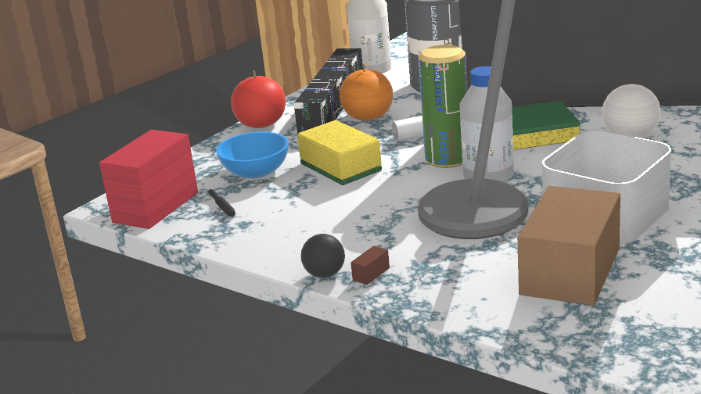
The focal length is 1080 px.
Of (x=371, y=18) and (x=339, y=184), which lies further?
(x=371, y=18)

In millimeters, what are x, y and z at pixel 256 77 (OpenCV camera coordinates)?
(-122, -154, 1393)

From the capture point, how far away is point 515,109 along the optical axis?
132.1 centimetres

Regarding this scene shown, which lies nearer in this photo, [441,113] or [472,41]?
[441,113]

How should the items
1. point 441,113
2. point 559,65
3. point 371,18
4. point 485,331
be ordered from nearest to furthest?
point 485,331, point 441,113, point 559,65, point 371,18

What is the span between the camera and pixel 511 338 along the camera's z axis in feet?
3.032

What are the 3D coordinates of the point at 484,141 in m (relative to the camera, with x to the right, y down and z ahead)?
(0.136, -0.057, 1.091)

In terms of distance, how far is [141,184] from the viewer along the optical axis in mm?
1154

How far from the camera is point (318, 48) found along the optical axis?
2.775m

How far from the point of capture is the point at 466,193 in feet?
3.749

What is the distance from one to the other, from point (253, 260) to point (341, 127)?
0.256 metres

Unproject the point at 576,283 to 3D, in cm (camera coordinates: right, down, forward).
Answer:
(20.0, 7.7, 95.5)

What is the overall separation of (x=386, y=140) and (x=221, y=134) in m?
0.223

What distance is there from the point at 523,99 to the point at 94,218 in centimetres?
55.9

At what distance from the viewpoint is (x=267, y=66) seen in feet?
9.547

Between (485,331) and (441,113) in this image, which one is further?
(441,113)

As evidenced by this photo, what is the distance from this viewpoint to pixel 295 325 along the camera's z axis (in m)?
2.350

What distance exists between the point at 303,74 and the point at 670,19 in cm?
164.3

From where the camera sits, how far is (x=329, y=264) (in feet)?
3.356

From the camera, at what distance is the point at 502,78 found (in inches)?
53.95

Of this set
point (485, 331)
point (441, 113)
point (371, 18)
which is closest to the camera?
point (485, 331)

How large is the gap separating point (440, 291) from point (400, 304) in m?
0.042

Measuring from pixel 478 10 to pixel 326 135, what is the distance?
0.819 feet
